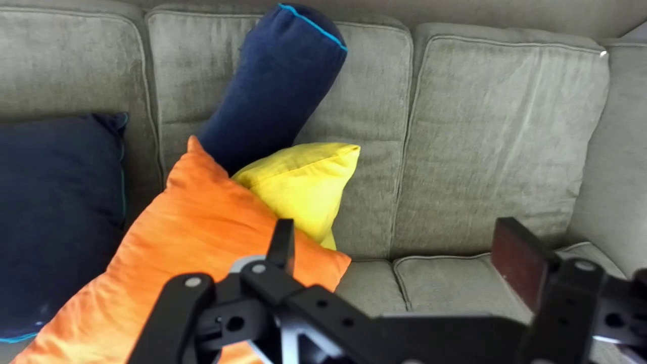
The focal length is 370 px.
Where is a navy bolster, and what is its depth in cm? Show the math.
Position in the image: (278, 86)
Endpoints: (237, 68), (309, 117)
Apparent size = sqrt((309 - 237)^2 + (117 - 68)^2) = 87 px
Real size: about 15.8 cm
Distance from the camera = focal length * real size / apparent size = 370 * 15.8 / 87 = 67.2 cm
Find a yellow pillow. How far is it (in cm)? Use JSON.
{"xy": [303, 182], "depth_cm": 64.9}
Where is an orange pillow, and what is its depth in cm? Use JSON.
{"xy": [192, 227], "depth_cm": 52.7}
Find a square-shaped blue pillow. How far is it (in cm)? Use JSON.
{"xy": [55, 213], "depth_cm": 59.1}
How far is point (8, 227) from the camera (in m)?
0.556
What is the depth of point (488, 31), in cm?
87.4
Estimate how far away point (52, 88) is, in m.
0.702
